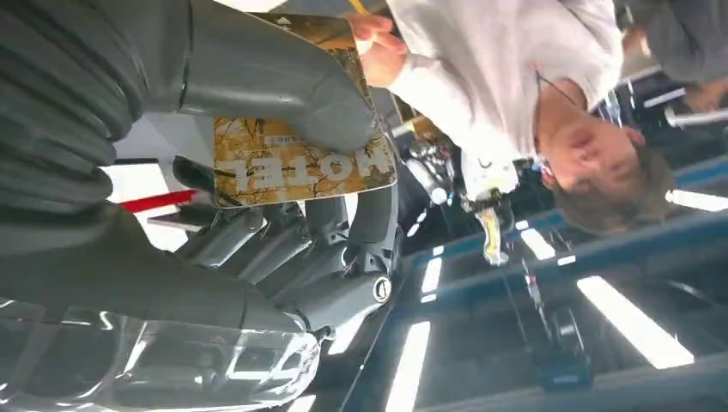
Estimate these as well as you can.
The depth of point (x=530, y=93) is 80.1cm.
